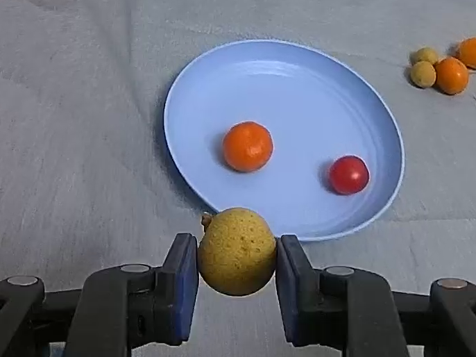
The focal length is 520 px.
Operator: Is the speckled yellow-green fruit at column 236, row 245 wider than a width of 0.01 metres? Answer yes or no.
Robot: yes
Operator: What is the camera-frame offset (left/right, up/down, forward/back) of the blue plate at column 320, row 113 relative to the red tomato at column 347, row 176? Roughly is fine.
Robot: left: 0.01 metres, then up: 0.05 metres, then forward: 0.06 metres
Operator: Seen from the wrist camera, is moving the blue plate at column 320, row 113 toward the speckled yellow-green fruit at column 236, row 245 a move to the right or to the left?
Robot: left
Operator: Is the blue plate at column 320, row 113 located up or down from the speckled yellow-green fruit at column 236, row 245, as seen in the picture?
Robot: up
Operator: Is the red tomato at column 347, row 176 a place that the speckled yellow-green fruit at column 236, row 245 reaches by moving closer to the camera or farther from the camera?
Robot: farther
